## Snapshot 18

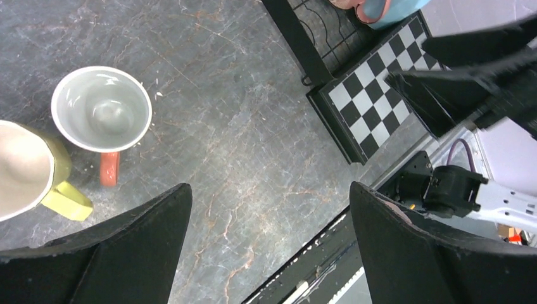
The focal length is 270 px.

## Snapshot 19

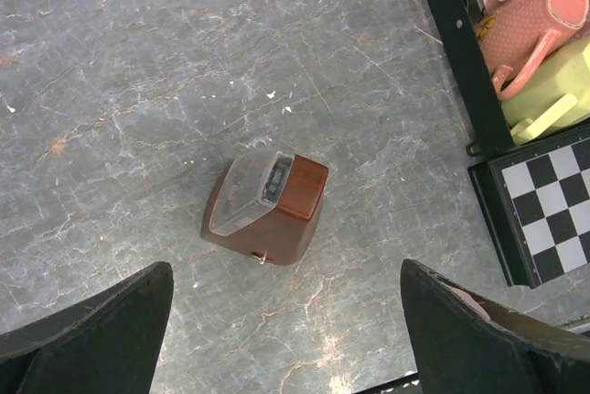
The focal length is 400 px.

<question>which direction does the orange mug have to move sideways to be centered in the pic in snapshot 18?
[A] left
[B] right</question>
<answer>B</answer>
